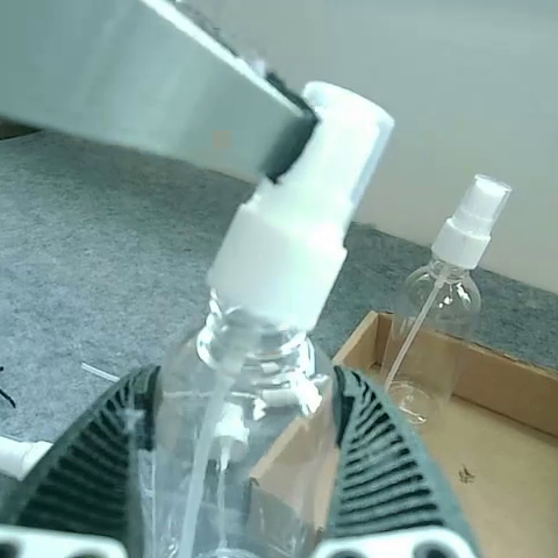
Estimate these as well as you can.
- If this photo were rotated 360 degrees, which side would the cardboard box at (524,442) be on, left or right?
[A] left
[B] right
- B
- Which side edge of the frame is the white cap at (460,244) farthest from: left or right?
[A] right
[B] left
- B
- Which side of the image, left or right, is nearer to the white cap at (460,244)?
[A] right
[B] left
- A
